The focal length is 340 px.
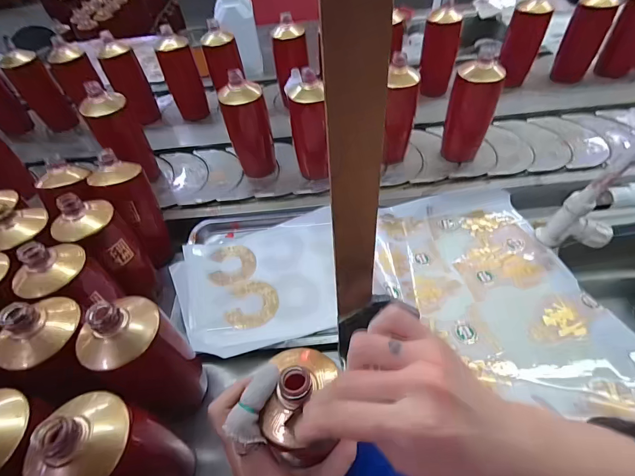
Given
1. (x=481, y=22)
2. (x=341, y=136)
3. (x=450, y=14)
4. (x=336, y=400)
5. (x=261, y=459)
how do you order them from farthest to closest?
(x=481, y=22)
(x=450, y=14)
(x=261, y=459)
(x=341, y=136)
(x=336, y=400)

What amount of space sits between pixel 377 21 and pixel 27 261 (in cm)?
42.8

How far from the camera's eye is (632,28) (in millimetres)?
819

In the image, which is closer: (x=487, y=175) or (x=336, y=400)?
(x=336, y=400)

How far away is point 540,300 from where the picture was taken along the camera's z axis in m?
0.502

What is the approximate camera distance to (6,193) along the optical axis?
521 mm

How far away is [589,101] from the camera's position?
804 millimetres

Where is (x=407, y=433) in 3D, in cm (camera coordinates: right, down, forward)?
(4.8, 10.4, 17.9)

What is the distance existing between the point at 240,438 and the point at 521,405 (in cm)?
19.5

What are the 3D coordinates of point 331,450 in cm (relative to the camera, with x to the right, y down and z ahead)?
(1.1, 17.5, 27.7)

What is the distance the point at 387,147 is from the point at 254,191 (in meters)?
0.284

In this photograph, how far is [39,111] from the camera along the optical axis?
0.890 meters

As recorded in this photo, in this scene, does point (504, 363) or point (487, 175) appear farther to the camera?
point (487, 175)

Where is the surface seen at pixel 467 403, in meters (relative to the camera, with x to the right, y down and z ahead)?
(0.088, 0.097, 0.198)

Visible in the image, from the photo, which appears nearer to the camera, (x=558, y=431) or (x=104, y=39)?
(x=558, y=431)

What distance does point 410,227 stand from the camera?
0.625m

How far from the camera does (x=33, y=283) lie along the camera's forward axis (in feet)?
1.262

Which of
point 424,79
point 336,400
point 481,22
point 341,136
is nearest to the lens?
point 336,400

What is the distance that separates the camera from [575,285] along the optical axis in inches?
20.29

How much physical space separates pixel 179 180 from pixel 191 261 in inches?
9.57

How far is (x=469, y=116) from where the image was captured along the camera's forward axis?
0.627 meters

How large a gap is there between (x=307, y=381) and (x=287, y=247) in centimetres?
36.3

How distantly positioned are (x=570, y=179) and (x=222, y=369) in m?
0.693
